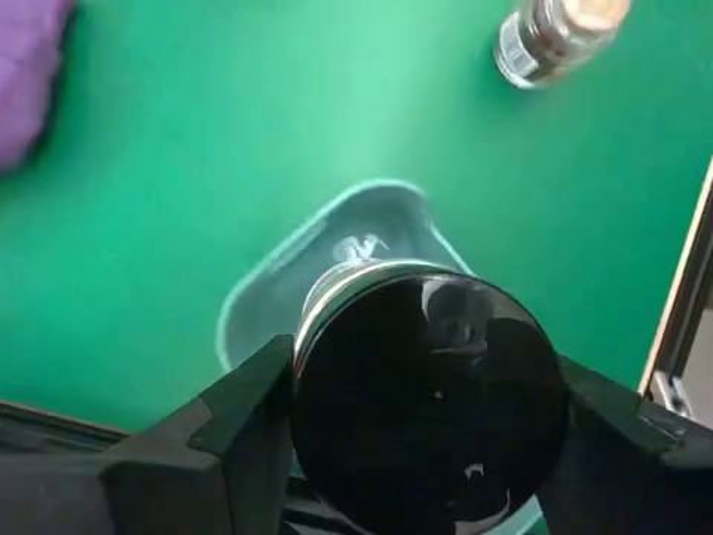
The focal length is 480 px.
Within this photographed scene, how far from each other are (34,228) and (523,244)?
245mm

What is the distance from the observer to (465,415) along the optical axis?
7.6 centimetres

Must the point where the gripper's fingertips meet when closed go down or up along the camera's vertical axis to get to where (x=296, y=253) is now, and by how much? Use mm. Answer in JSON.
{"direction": "up", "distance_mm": 26}

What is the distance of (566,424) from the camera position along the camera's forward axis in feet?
0.254

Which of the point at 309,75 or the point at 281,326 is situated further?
the point at 309,75

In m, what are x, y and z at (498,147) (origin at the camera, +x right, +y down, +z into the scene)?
(0.077, -0.065, 0.260)

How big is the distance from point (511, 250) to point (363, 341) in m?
0.207

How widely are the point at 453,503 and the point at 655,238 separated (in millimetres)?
264

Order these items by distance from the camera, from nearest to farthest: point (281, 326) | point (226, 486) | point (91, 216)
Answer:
point (226, 486), point (281, 326), point (91, 216)

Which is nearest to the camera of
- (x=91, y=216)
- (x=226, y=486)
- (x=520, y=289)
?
(x=226, y=486)

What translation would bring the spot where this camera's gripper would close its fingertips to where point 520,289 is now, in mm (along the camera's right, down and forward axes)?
(80, -8, 156)

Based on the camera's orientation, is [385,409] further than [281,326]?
No

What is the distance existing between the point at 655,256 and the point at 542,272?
2.90 inches

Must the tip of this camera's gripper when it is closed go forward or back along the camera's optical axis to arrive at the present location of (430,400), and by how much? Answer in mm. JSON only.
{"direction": "back", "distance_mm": 34}

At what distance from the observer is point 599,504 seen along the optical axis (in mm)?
69

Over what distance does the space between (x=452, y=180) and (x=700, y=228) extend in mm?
157

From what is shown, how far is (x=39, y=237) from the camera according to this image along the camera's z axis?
8.81 inches

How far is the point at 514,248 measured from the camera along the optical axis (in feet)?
0.865

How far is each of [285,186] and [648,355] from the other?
0.231 m

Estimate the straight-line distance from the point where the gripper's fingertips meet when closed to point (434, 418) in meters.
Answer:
0.034

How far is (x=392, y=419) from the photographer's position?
2.97 inches

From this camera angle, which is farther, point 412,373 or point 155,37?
point 155,37

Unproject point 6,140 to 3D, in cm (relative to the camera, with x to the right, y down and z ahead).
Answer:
(-14.7, -5.3, 20.2)

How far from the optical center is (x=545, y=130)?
0.865 feet

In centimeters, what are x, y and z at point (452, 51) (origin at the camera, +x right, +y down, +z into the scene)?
(5.1, -11.4, 25.3)

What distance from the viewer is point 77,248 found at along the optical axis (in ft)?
0.744

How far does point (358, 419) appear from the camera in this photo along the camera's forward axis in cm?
7.5
